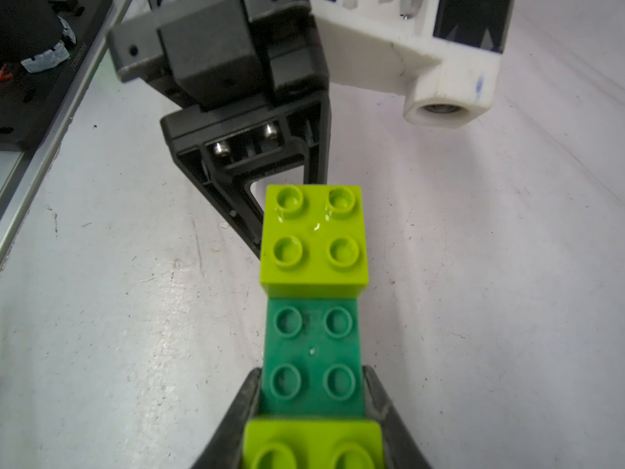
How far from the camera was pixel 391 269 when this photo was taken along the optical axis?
18.1 cm

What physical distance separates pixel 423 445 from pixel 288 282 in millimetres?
133

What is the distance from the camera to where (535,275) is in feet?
0.62

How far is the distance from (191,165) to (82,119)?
0.18 metres

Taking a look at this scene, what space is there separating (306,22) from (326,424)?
111 millimetres

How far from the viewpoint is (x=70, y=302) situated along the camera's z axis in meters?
0.15

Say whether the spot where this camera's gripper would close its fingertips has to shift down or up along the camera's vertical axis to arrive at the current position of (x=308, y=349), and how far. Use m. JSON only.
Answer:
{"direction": "up", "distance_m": 0.017}

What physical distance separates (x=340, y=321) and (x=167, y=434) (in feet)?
0.39

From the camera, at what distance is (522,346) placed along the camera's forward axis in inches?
6.61

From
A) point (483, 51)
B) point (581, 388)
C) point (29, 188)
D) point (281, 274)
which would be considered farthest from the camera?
point (29, 188)

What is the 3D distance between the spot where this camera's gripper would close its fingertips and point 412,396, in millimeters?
88

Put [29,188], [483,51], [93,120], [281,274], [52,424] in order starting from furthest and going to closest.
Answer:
[93,120], [29,188], [52,424], [483,51], [281,274]

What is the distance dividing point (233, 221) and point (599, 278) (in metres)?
0.26

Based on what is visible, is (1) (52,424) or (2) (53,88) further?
(2) (53,88)

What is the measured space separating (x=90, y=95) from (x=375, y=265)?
26.3 centimetres

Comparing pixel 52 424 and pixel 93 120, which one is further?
pixel 93 120

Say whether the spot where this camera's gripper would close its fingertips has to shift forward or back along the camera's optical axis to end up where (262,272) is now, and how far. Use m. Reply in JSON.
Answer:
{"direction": "back", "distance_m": 0.018}

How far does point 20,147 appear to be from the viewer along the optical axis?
189mm

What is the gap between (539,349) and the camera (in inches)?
6.62

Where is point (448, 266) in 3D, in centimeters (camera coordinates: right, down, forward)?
(9.6, 2.1, 18.6)

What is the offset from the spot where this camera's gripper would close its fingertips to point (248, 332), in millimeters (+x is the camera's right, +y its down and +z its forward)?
(-39, 4, 61)

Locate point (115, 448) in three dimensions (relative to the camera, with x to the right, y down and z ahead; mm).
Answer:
(-98, 99, 130)

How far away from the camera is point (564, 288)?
0.612 ft

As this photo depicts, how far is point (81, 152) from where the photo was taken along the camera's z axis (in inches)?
7.67

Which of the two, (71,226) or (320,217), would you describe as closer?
(320,217)

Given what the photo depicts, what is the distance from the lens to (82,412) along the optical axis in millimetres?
134

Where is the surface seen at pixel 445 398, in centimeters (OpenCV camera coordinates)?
(7.7, 8.9, 15.2)
